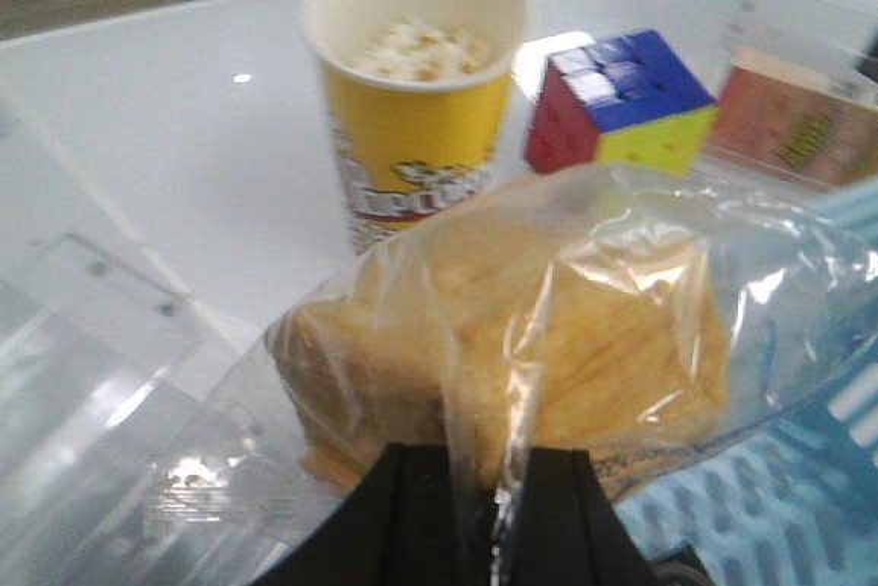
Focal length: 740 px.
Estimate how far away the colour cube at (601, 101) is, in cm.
50.2
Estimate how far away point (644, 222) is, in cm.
15.2
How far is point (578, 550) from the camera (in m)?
0.089
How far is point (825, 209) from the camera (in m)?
0.314
